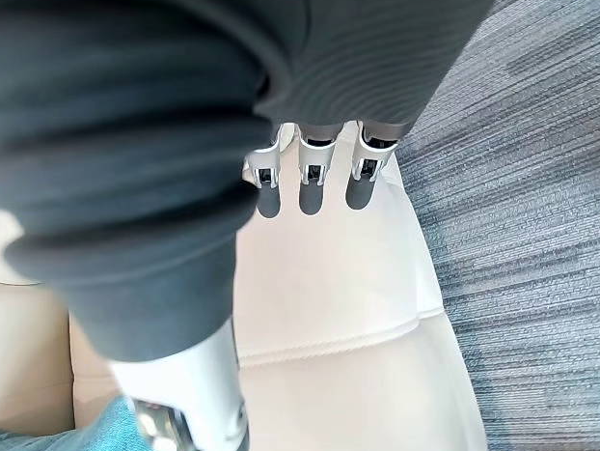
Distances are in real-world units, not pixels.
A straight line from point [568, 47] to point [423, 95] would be 61.5 centimetres long.
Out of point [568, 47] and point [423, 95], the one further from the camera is point [568, 47].
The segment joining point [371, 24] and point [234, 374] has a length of 8.2 centimetres.
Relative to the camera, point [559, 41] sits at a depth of 48.4 centimetres.
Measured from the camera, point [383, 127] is 11.1 centimetres away.
